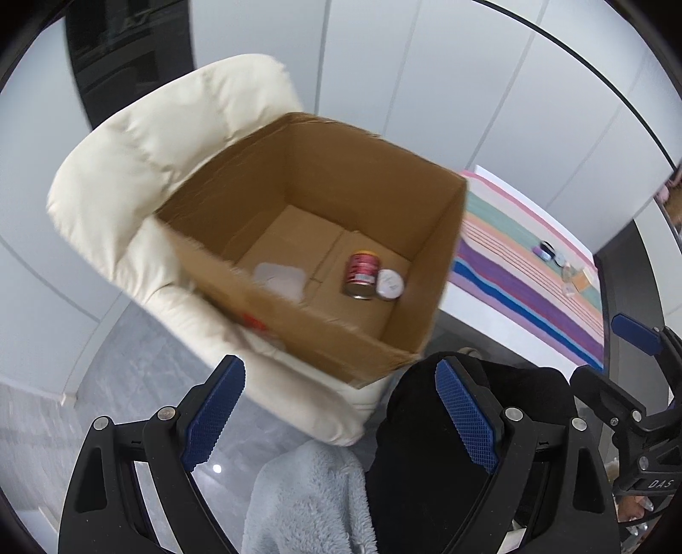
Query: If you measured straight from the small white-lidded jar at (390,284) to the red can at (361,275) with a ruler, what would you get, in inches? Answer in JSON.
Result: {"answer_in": 2.9}
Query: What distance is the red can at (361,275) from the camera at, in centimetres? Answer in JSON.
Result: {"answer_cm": 39.7}
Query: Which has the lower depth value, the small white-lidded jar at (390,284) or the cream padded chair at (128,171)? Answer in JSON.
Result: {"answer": "cream padded chair"}
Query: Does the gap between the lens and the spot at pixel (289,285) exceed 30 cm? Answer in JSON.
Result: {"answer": true}
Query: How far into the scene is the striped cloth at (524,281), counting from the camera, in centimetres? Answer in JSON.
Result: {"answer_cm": 46.7}
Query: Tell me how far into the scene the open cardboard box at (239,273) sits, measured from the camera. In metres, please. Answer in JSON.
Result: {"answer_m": 0.202}
